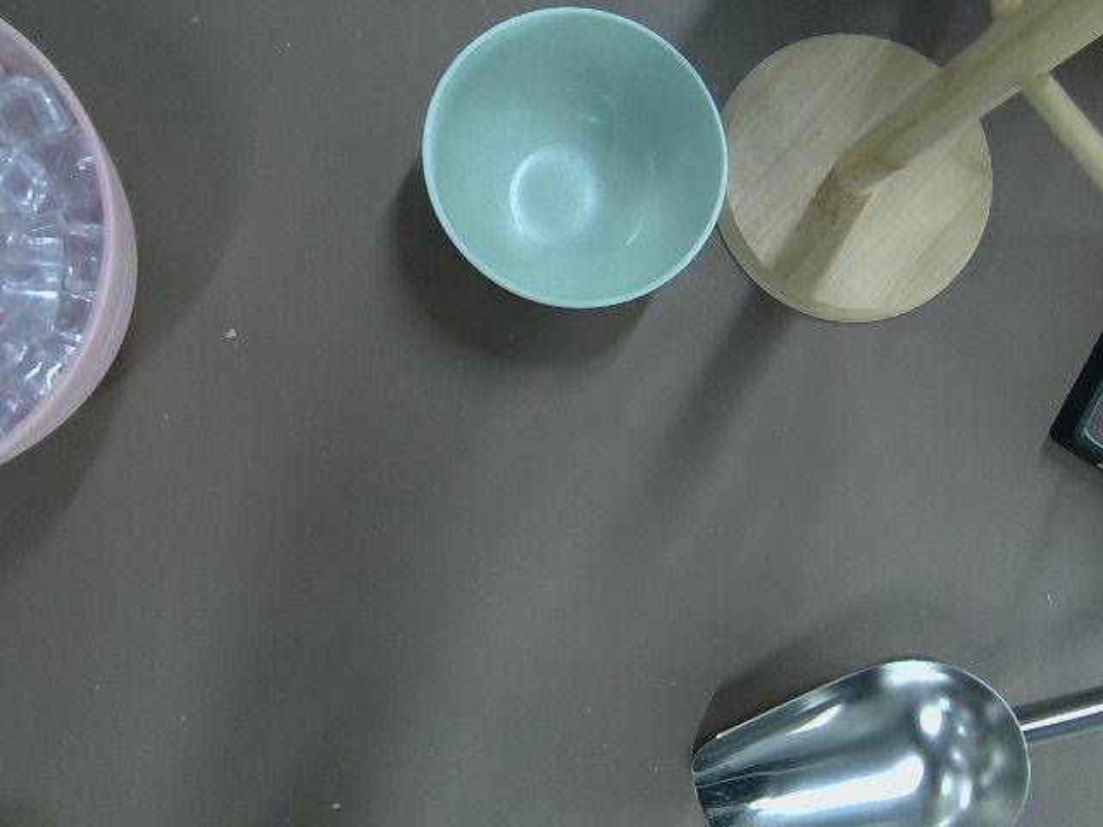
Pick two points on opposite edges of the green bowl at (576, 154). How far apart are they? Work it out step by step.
Actual span ≈ 13.3 cm
Edges: (423, 157), (726, 157)
Span in the image = 726 - 423 = 303 px
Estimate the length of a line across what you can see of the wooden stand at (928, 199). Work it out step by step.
Actual span ≈ 12.9 cm
Edges: (896, 44), (946, 285)
Span in the image = sqrt((946 - 896)^2 + (285 - 44)^2) = 246 px
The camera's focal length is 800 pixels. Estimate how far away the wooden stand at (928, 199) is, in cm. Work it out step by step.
Distance = focal length * actual span / span in the image = 800 * 12.9 / 246 = 42.0 cm
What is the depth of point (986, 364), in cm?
41.8
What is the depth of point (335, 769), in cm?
37.4
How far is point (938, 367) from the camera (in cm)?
41.6
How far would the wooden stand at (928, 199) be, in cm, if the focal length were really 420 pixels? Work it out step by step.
Distance = focal length * actual span / span in the image = 420 * 12.9 / 246 = 22.0 cm
